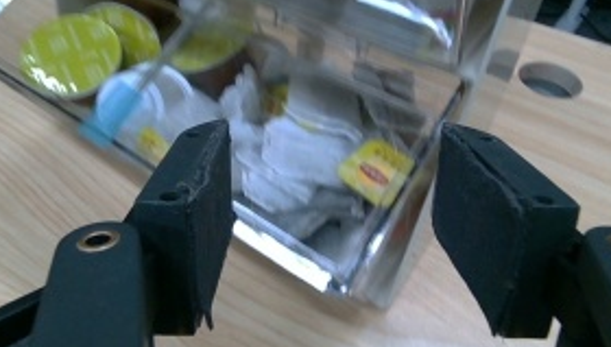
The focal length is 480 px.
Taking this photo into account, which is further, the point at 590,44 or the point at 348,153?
the point at 590,44

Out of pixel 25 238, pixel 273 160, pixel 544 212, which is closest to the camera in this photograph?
pixel 544 212

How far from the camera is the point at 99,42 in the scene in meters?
0.255

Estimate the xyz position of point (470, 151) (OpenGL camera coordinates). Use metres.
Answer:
(0.032, 0.004, -0.093)

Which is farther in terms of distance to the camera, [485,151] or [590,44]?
[590,44]

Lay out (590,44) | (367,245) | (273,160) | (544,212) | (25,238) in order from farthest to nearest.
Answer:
1. (590,44)
2. (25,238)
3. (273,160)
4. (367,245)
5. (544,212)

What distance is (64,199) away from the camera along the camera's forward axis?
0.292m

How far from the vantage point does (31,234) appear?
0.274 meters

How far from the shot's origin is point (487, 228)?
0.085m

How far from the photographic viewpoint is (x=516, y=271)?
7.8 cm

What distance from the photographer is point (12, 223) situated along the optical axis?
279 mm

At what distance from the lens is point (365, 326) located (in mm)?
243

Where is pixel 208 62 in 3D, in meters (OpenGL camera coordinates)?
(-0.055, 0.064, -0.266)

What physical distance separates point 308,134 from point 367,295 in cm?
8.9

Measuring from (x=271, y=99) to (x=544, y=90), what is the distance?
0.249 m

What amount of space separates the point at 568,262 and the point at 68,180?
299 mm

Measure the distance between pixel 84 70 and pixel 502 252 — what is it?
0.234 m

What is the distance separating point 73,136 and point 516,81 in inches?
13.46

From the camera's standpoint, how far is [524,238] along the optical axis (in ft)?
0.246

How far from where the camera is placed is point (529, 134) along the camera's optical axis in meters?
0.340

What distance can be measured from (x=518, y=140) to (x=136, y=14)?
26.6cm

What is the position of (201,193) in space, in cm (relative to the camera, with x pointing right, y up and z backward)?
(-1.7, -0.3, -7.9)

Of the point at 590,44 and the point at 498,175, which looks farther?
the point at 590,44
